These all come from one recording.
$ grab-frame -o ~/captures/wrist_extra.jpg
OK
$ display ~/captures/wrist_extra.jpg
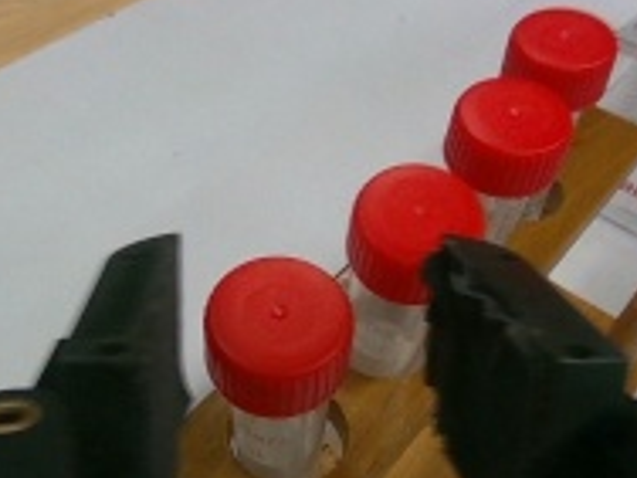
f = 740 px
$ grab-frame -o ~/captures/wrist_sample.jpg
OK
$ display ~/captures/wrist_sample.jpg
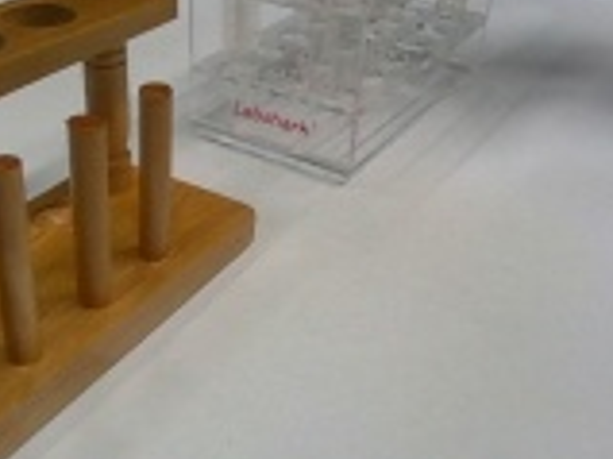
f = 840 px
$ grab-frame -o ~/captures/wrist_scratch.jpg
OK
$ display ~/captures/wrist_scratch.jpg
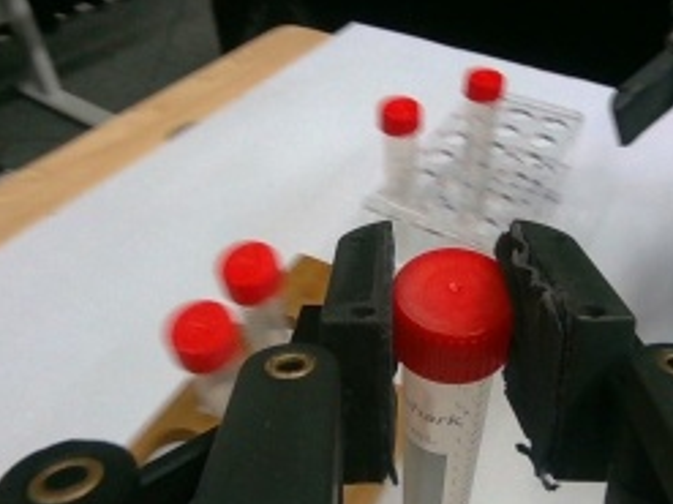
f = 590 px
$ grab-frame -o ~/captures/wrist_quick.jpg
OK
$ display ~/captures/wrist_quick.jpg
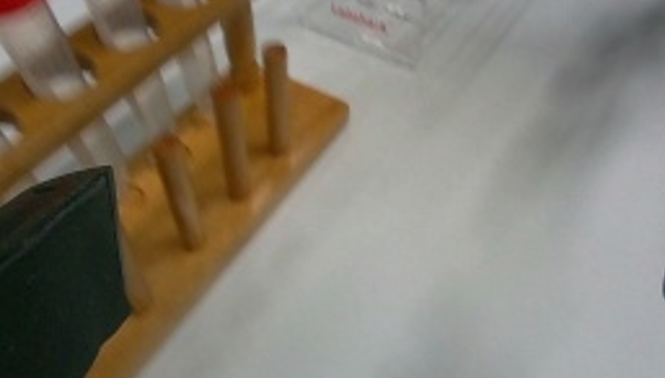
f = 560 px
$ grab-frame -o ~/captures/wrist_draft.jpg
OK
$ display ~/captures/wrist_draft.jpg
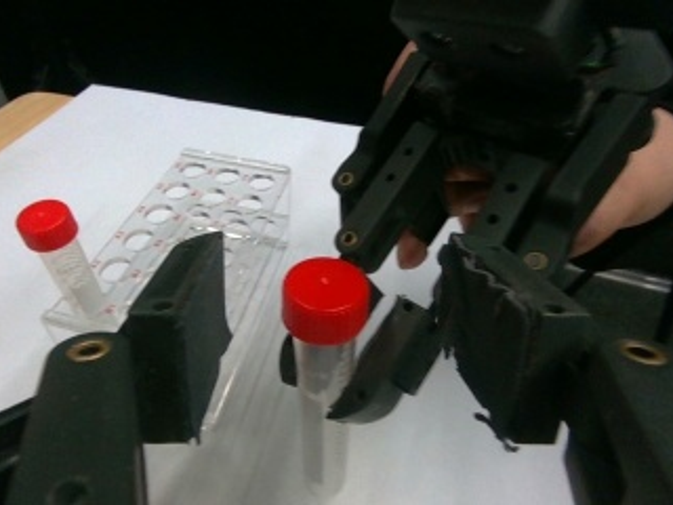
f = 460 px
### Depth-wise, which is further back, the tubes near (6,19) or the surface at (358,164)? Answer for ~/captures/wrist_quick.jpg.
the surface at (358,164)

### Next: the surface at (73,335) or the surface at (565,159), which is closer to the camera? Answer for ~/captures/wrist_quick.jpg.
the surface at (73,335)

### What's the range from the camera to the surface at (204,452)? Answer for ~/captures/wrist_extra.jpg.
13.4 cm

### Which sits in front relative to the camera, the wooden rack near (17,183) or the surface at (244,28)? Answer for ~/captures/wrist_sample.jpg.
the wooden rack near (17,183)

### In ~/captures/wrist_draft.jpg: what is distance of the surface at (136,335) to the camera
7.3 cm

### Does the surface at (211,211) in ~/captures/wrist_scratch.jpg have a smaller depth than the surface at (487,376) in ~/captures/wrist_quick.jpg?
no

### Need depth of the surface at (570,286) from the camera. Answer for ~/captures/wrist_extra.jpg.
28.6 cm

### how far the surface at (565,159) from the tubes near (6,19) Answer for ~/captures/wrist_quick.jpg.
24.0 cm

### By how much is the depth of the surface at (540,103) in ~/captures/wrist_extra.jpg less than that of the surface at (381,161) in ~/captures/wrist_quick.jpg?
13.9 cm

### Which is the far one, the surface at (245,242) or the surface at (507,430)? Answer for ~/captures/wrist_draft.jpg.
the surface at (245,242)

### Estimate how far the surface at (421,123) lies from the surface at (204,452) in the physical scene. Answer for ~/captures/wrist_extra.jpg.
23.9 cm

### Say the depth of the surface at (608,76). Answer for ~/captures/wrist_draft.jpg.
12.8 cm

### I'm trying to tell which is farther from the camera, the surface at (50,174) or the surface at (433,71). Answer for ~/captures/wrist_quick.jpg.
the surface at (433,71)

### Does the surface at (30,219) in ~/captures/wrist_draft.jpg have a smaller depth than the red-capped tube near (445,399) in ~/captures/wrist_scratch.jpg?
no

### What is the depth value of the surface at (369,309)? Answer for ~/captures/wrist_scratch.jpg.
7.7 cm

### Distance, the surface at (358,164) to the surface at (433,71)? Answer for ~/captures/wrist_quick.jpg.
8.4 cm

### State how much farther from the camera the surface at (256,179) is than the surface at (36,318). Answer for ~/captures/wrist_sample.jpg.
13.1 cm

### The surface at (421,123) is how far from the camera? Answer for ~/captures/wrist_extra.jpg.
34.4 cm

